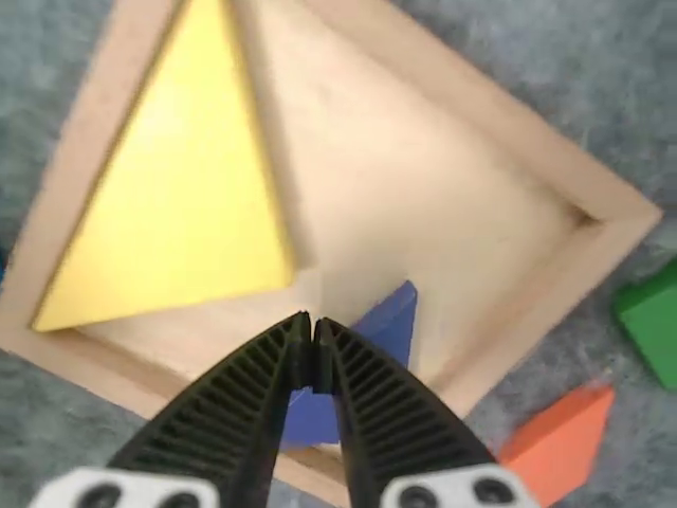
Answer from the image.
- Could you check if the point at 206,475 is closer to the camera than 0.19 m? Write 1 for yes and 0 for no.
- 1
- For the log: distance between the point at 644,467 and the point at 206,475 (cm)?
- 15.6 cm
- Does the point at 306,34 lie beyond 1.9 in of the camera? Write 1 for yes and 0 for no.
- 1
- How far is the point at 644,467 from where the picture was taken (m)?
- 0.162 m
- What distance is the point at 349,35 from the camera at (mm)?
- 103 mm
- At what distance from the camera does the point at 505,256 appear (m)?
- 0.128 m
